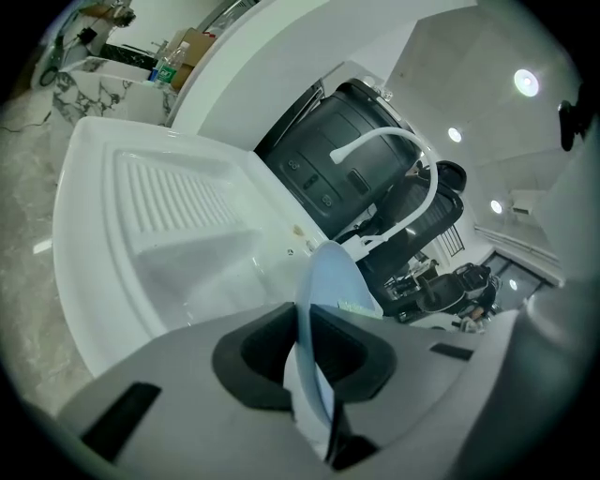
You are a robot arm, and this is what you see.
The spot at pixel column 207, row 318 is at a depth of 22 centimeters.
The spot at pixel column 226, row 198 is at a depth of 31 centimeters.
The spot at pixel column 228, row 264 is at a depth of 30 centimeters.
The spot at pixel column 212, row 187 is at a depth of 29 centimeters.
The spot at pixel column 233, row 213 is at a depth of 31 centimeters.
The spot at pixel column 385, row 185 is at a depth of 58 centimeters.
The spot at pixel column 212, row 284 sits 26 centimeters from the camera.
